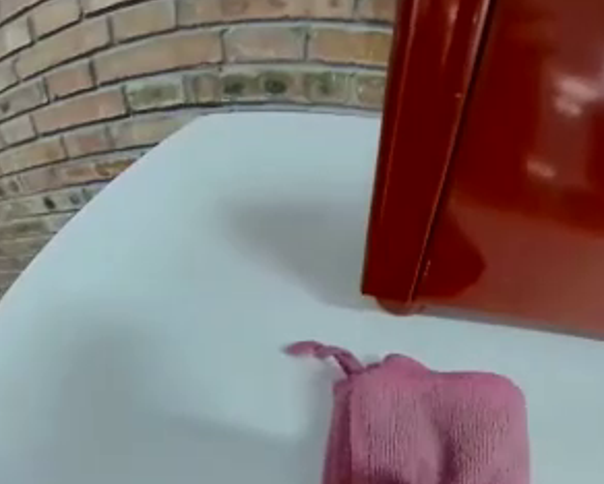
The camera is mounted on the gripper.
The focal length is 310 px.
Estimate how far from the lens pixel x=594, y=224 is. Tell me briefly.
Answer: About 93 mm.
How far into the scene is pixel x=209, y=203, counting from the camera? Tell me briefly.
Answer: Pixel x=209, y=203 sits about 262 mm away.
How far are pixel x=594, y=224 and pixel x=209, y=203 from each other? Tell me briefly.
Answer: About 248 mm, straight-line.
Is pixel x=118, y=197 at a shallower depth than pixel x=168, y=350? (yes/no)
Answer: No.
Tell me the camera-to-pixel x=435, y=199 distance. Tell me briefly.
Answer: Close to 108 mm.
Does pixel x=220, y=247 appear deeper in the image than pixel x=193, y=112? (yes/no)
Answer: No.
